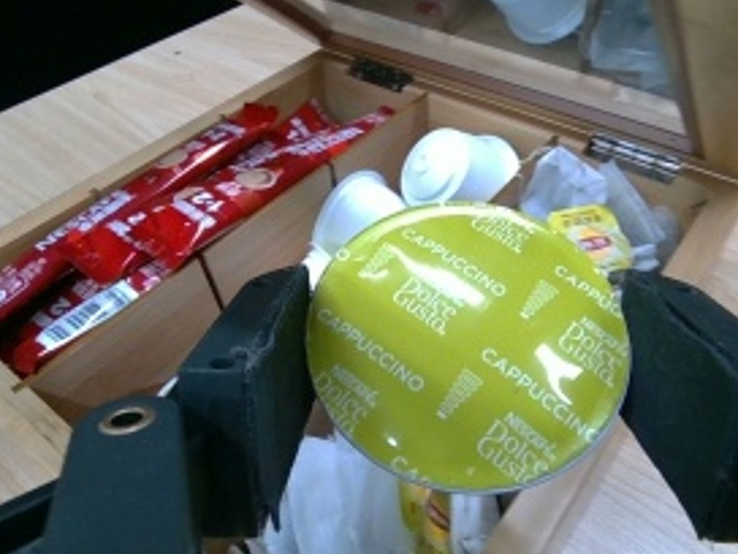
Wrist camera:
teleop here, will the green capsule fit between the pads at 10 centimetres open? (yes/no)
yes
